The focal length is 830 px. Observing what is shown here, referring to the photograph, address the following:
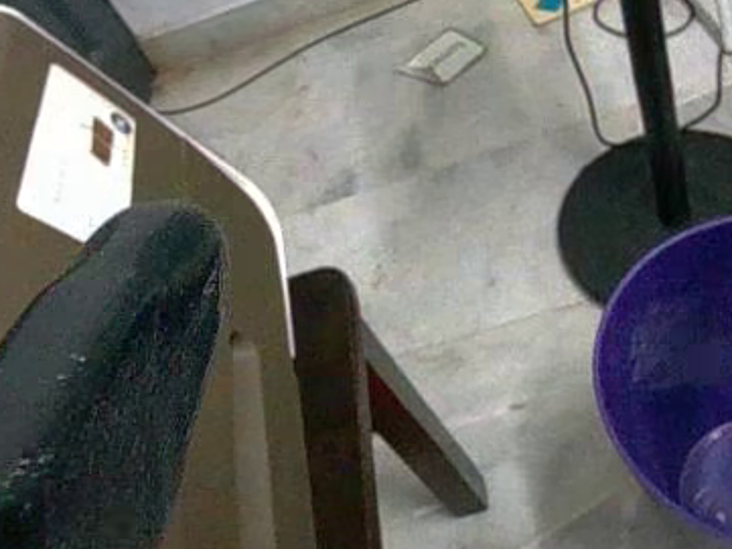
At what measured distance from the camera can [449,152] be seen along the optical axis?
1179 mm

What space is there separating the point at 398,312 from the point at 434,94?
0.384 m

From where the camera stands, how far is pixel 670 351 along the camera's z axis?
72.6 cm

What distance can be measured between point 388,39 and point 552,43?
0.942 feet

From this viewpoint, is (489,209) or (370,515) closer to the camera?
(370,515)

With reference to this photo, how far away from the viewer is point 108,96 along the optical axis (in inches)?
16.13

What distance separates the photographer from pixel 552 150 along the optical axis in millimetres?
1114

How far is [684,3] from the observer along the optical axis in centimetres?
117.4

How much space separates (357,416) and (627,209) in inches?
23.51

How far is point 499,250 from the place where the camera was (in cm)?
105.8

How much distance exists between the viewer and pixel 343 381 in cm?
54.3

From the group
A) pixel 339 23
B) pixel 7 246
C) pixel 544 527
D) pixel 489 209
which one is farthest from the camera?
pixel 339 23

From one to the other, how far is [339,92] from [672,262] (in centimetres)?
79.2

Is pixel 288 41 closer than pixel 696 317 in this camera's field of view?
No

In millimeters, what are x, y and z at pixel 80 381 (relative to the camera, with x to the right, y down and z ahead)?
(-22, 8, 66)

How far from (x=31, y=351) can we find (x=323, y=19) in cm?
145.9

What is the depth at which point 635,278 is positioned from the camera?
25.25 inches

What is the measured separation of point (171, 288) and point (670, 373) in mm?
730

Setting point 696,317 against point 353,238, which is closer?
point 696,317

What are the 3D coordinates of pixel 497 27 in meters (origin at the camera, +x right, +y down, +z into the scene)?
(0.210, -0.396, 1.287)

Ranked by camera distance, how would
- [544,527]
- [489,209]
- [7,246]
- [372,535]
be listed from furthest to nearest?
[489,209] → [544,527] → [372,535] → [7,246]

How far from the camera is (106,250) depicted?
82mm

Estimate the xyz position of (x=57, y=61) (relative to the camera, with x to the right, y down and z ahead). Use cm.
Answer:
(-14.3, -9.9, 38.9)
